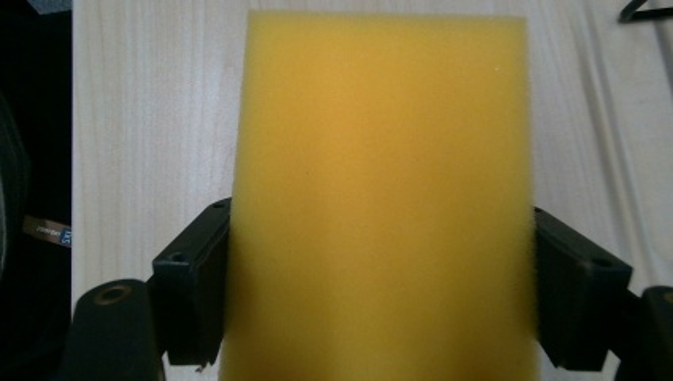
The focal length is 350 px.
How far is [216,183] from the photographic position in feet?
0.469

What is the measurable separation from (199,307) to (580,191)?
0.146 meters

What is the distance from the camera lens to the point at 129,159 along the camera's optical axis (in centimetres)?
14.5

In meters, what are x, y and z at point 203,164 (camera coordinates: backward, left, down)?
(-0.144, 0.055, -0.011)

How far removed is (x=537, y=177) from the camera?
0.140m

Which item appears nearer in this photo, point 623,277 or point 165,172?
point 623,277

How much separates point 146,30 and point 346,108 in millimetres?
134

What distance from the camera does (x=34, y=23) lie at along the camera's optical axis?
248 mm

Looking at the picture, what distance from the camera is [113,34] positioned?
153 mm

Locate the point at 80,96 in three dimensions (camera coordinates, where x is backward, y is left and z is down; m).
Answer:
(-0.149, 0.111, -0.041)

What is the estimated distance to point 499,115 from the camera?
67mm

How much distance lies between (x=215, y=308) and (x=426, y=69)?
0.064 meters

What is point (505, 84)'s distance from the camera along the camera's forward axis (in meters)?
0.068

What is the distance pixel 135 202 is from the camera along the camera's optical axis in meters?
0.142

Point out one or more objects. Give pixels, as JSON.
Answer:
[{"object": "sponge", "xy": [381, 197]}]

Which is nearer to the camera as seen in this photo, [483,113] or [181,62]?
[483,113]

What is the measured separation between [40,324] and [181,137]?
18.4 centimetres
